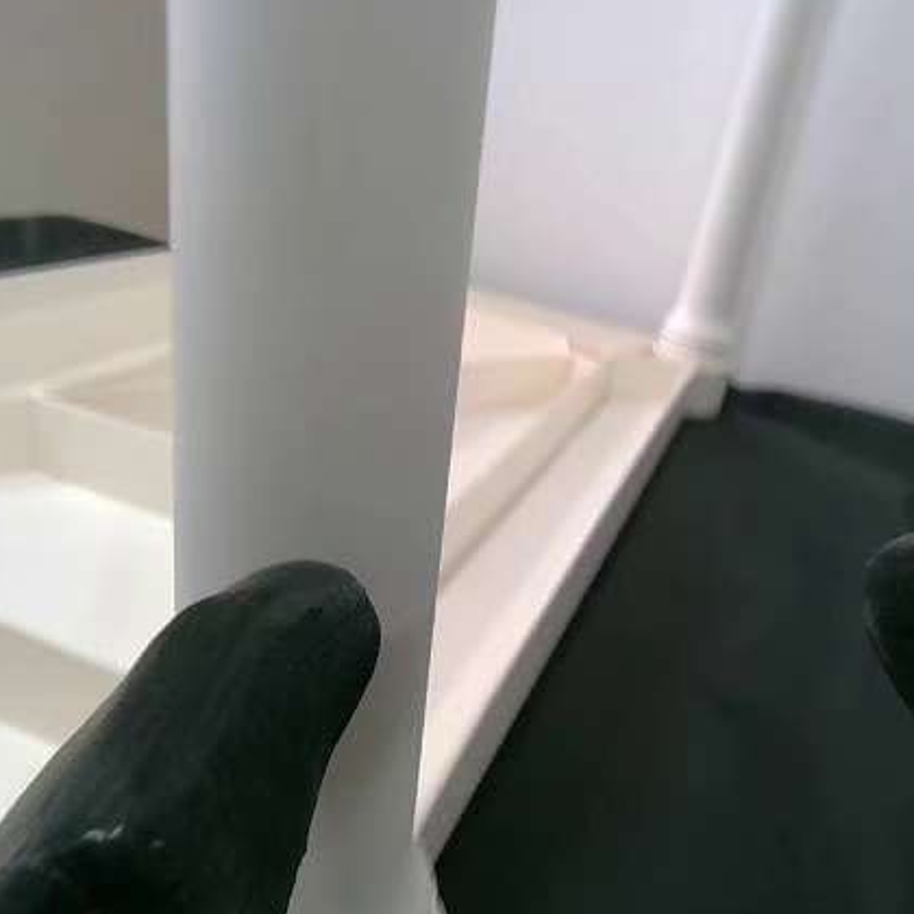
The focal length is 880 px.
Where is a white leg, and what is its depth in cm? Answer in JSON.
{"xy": [327, 96], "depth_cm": 8.6}
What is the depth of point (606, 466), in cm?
37.5
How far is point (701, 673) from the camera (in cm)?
26.8
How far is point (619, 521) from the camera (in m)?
0.355
